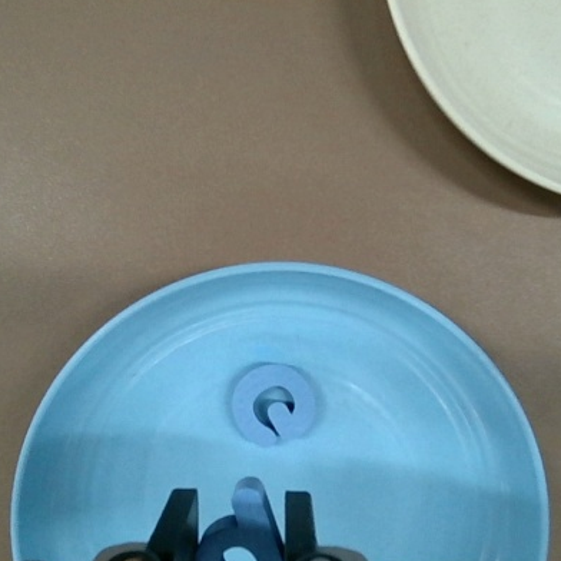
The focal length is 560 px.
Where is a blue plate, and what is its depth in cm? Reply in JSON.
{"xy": [415, 458], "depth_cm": 22.4}
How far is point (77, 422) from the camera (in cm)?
21.1
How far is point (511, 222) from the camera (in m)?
0.223
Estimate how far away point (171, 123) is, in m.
0.220
